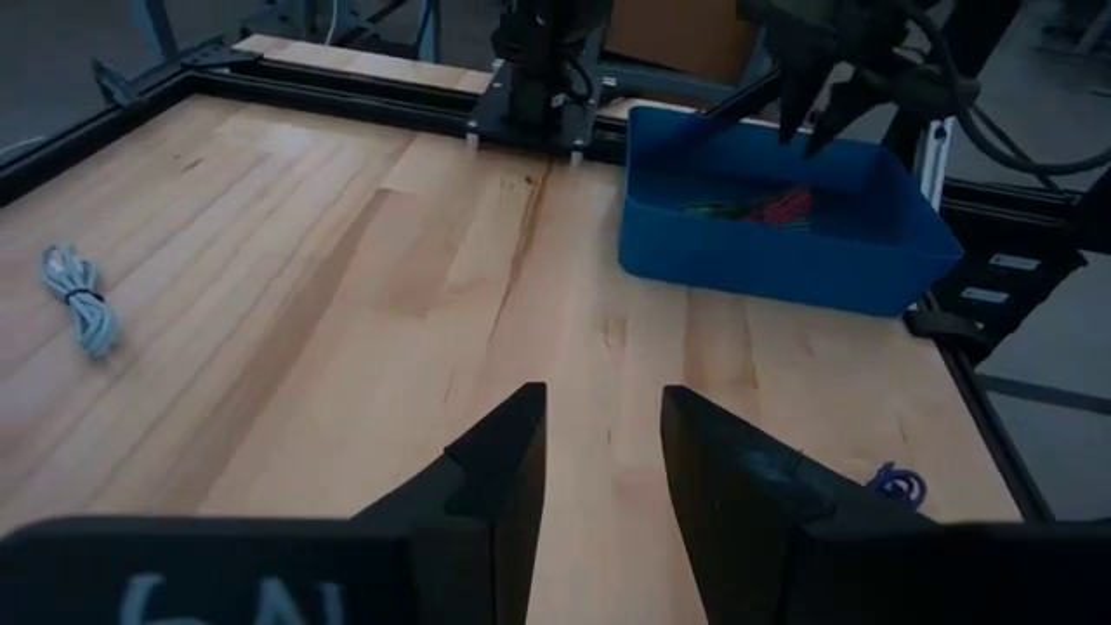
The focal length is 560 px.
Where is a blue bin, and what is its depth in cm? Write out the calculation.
Location: (861, 263)
Edges: (626, 189), (956, 244)
Apparent span = √((956 − 626)² + (244 − 189)²) = 335 px
Physical span ≈ 27.2 cm
Depth = focal length × physical span ÷ apparent span = 560 × 27.2 ÷ 335 = 45.5 cm
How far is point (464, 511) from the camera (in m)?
0.06
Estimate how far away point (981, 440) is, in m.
0.37
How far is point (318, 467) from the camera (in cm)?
29.9
